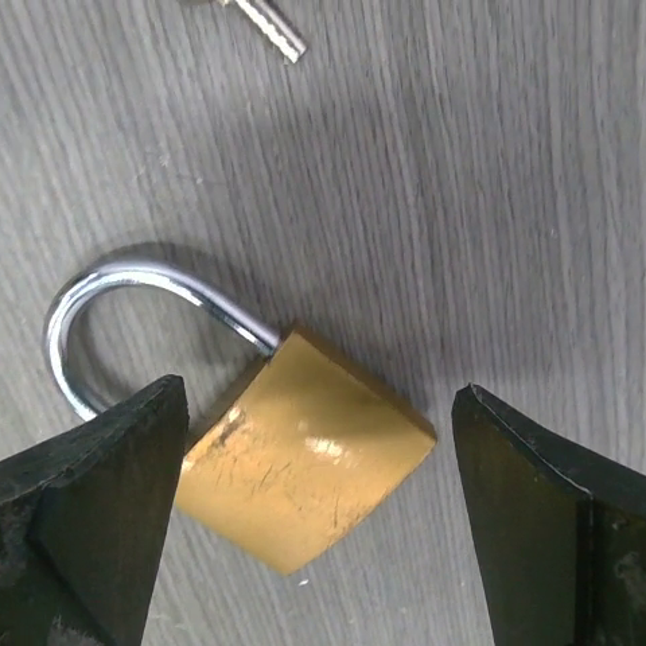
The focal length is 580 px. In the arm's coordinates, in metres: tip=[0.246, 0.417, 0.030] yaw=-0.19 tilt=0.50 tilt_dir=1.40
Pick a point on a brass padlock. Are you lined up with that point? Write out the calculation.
Brass padlock: pixel (316, 440)
Where the gripper would land: (318, 390)
Error right in the picture ≈ 0.000 m
Error up in the picture ≈ -0.013 m
Picture right, in the arm's axes = (cos(yaw), sin(yaw)) = (cos(-0.19), sin(-0.19)) = (0.982, -0.189)
Picture up, in the arm's axes = (-sin(yaw), cos(yaw)) = (0.189, 0.982)
Move = error right × picture right + error up × picture up = 0.000 × (0.982, -0.189) + (-0.013) × (0.189, 0.982) = (-0.002, -0.013) m
New position = tip + move = (0.246, 0.417) + (-0.002, -0.013) = (0.244, 0.404) m
Length of the move = √((-0.002)² + (-0.013)²) = 0.013 m
Lined up (within 0.02 m)? 0.013 < 0.02, so yes
